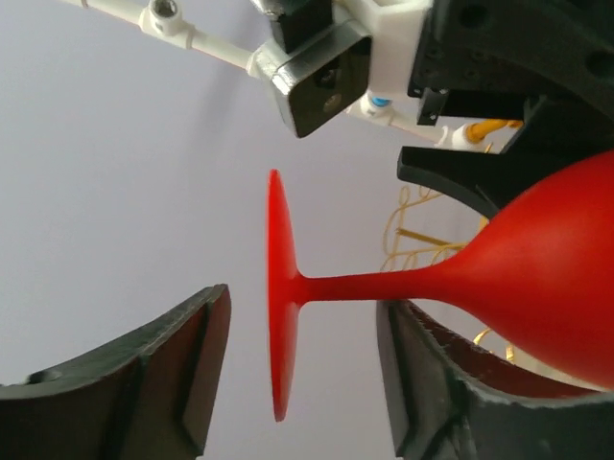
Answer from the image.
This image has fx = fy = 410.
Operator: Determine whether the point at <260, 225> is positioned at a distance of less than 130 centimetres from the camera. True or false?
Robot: true
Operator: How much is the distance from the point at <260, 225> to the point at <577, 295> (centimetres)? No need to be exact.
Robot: That's roughly 64 centimetres.
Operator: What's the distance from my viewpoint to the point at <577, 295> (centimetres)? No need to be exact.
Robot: Estimated at 11 centimetres.
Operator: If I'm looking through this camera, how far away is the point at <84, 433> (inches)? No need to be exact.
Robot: The depth is 3 inches.
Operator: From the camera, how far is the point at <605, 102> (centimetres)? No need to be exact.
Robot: Approximately 10 centimetres.
